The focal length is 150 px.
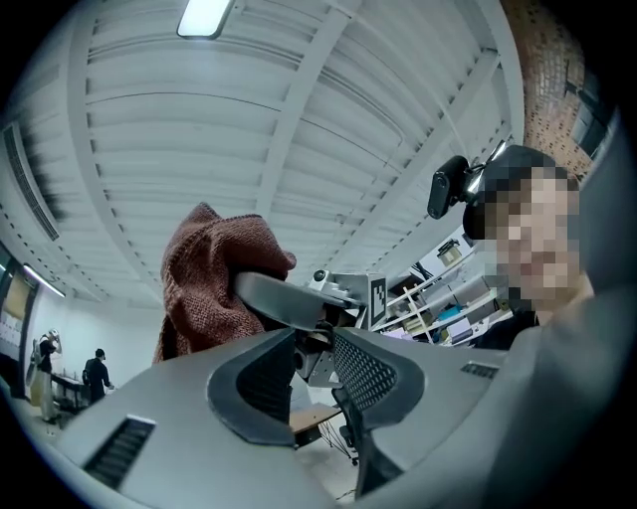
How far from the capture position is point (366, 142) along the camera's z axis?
1.15 meters

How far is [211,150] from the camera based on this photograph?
0.86m

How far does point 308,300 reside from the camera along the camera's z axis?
116 millimetres

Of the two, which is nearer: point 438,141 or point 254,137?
point 254,137

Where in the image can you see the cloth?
[209,282]

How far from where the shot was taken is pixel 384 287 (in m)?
0.19

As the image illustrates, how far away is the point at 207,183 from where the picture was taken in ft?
3.44

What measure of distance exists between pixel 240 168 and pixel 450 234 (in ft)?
13.48

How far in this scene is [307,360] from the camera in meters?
0.13

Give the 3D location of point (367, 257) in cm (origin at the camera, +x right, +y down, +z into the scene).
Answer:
(117.4, 17.2, 320.1)

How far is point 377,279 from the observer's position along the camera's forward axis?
171 mm

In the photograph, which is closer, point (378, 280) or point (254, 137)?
point (378, 280)

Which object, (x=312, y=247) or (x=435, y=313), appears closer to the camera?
(x=312, y=247)

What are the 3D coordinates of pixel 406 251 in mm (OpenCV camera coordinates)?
(2196, 20, 3259)

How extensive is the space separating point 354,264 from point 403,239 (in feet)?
4.00

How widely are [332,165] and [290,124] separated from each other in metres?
0.55

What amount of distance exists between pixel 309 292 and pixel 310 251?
2213mm

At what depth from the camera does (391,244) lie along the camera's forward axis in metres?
2.99
